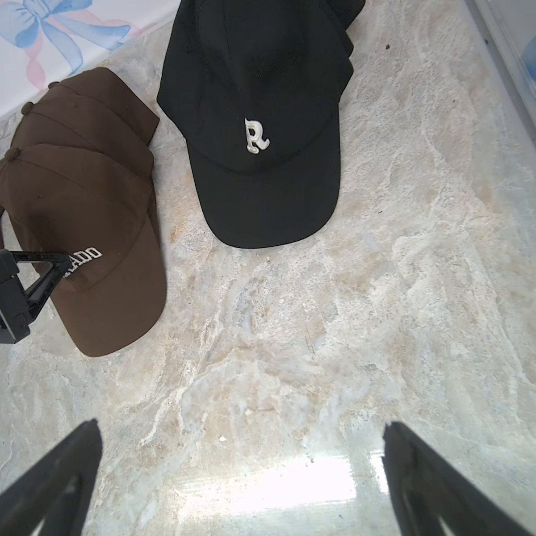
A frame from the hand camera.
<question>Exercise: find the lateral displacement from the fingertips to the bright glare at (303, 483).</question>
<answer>For the bright glare at (303, 483): 0.058m to the right.</answer>
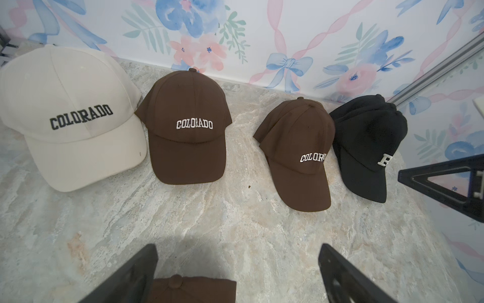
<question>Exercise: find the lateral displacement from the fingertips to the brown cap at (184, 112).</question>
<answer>For the brown cap at (184, 112): 0.105m to the left.</answer>
